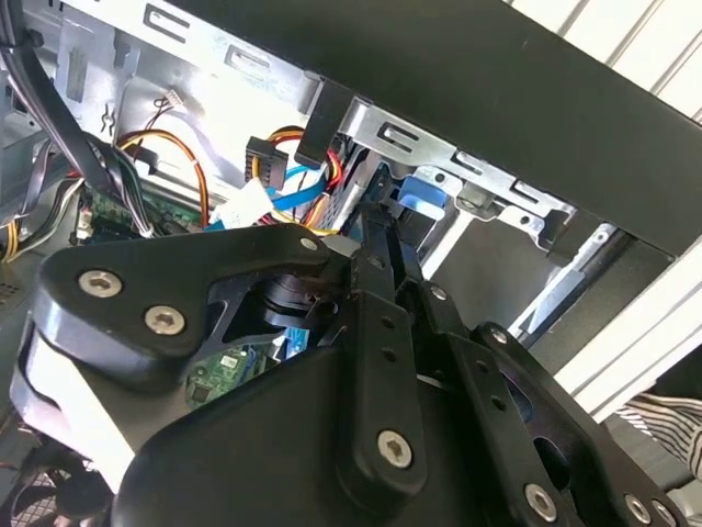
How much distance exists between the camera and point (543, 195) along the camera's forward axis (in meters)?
0.139

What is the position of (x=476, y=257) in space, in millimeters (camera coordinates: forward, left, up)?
(262, -77, 2)

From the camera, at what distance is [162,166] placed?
304 mm

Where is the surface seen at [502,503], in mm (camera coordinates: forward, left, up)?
(64, -23, -36)

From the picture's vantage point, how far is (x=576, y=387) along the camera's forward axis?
1.435 ft

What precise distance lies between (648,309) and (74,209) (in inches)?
18.85

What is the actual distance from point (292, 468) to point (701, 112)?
366 mm

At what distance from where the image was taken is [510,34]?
0.109 metres

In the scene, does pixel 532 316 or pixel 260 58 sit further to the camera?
pixel 532 316

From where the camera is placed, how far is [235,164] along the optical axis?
1.008 feet

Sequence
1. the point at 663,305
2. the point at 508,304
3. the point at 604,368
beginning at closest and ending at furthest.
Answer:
the point at 508,304, the point at 663,305, the point at 604,368

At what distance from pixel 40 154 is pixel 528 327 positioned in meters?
0.242

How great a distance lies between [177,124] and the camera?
291mm

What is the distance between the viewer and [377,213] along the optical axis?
0.157m

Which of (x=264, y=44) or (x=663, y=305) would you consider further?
(x=663, y=305)

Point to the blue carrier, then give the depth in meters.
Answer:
[422, 195], 0.147 meters

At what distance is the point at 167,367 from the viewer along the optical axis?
66 millimetres

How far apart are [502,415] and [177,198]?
0.292 metres
